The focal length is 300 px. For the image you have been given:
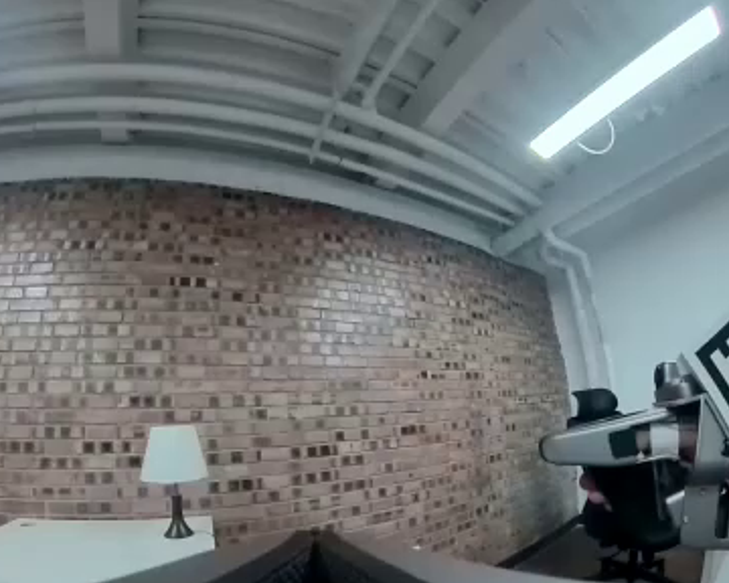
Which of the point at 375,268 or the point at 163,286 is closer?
the point at 163,286

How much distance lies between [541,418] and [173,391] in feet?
8.522

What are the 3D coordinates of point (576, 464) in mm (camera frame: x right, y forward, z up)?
(168, 190, -118)

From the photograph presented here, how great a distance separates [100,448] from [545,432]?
2931mm

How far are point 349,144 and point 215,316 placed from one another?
3.807 ft

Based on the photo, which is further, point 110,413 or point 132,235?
point 132,235

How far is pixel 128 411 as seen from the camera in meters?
0.903

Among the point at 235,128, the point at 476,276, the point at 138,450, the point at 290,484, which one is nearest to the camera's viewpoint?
the point at 138,450

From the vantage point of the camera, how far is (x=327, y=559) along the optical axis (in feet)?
0.241

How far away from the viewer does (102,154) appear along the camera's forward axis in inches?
52.04

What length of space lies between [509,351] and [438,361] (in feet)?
2.605

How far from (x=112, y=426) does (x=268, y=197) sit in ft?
4.637

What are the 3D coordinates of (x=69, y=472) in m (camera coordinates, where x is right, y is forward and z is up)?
(-1.104, 0.676, -0.611)

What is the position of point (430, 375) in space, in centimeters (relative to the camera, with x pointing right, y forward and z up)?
(39.4, 174.1, -47.5)

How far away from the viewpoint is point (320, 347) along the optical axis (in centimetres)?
146.0

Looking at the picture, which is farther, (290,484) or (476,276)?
(476,276)

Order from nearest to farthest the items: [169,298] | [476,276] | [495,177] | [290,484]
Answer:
1. [290,484]
2. [169,298]
3. [495,177]
4. [476,276]

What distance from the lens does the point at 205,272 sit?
133.1 centimetres

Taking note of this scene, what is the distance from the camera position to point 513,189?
2.215 meters

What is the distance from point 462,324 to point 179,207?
1842mm

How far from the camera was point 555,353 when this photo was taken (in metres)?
2.696

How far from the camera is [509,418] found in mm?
1987

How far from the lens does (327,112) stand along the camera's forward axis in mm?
1503
